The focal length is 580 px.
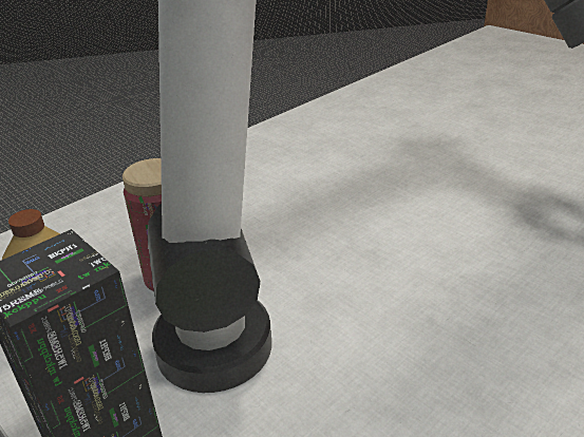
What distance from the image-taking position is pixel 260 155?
0.946 meters

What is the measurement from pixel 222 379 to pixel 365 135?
1.866ft

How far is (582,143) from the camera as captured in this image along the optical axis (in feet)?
3.090

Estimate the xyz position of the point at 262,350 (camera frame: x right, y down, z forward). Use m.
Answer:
(-0.028, 0.127, 0.562)

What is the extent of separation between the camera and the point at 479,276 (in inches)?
26.74

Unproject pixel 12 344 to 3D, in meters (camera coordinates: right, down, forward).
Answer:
(-0.176, 0.080, 0.369)

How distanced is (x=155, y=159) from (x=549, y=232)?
496 millimetres

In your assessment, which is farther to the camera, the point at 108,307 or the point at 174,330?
the point at 174,330

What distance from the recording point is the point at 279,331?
61.7 centimetres

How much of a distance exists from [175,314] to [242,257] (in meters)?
0.077

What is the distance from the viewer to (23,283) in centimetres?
37.4

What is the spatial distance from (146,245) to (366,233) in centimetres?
28.4

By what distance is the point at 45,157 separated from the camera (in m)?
2.592

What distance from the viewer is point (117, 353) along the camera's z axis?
16.12 inches

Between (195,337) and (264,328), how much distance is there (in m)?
0.069

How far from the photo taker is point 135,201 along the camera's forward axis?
1.968 feet

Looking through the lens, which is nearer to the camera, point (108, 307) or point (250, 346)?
point (108, 307)

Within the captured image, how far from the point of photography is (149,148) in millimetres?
2632

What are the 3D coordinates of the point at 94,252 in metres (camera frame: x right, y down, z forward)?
(-0.134, 0.023, 0.398)

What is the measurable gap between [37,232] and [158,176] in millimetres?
128
